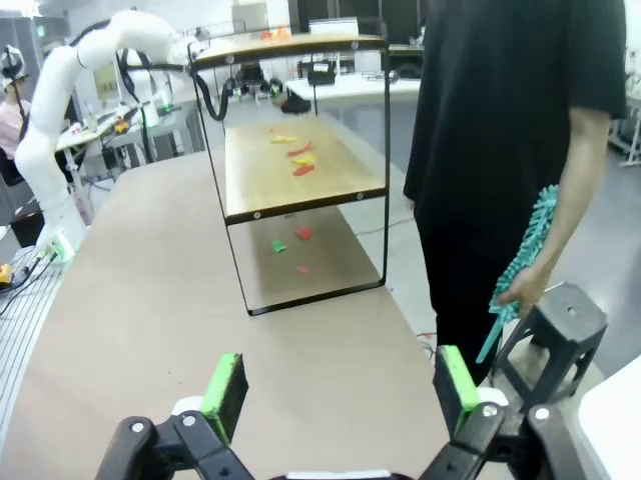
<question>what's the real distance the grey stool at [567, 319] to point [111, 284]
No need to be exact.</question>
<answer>Close to 48 inches.</answer>
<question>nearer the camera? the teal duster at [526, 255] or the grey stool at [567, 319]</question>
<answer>The teal duster is closer to the camera.</answer>
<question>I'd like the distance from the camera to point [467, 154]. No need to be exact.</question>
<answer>Its depth is about 23 inches.</answer>
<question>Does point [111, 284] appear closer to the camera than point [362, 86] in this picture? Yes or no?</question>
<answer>yes</answer>
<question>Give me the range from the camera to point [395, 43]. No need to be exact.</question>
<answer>I'd estimate 237 inches.</answer>
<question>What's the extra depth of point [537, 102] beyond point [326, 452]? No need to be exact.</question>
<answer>Something like 5 inches.</answer>
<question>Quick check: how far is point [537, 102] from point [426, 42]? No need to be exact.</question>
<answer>Approximately 10 inches.</answer>
